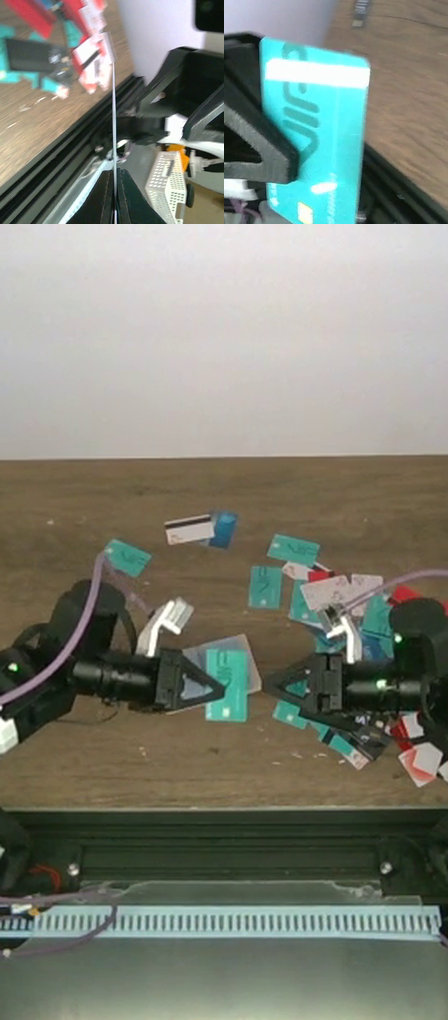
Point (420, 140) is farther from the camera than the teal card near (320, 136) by 28 cm.
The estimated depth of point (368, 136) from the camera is 51 cm.
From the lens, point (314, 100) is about 13 cm away.
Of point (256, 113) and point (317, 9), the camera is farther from point (317, 9).
